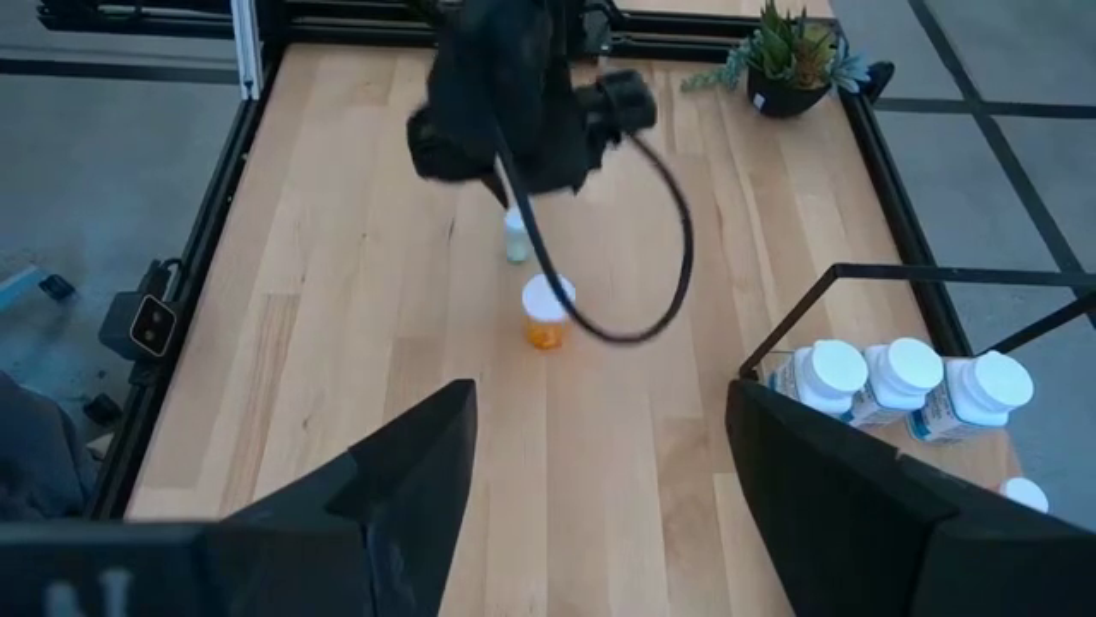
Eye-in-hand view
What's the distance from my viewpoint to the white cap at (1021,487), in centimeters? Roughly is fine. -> 37 cm.
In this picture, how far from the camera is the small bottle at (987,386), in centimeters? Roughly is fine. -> 38 cm.
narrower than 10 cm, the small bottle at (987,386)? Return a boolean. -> True
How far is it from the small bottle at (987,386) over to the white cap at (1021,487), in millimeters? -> 69 mm.
